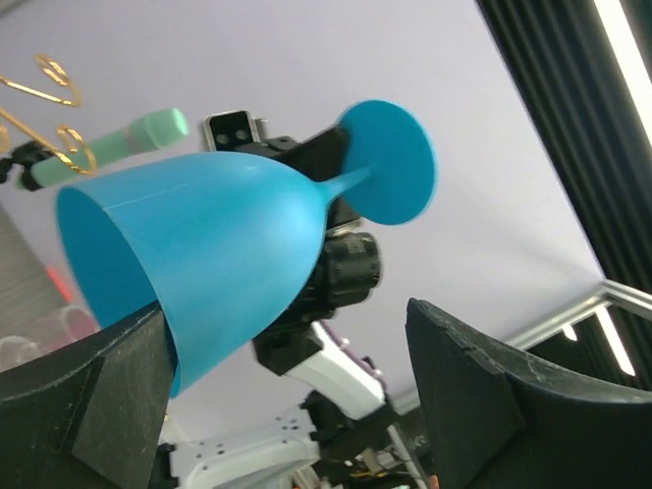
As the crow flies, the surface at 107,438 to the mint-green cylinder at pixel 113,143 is 511 millimeters.
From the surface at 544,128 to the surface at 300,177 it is 3107 millimeters.
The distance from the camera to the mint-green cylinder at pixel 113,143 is 519 millimeters.
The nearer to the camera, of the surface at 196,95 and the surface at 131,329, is the surface at 131,329.
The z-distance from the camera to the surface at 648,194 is 2408 millimeters.
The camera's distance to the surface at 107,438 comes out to 85 millimeters.
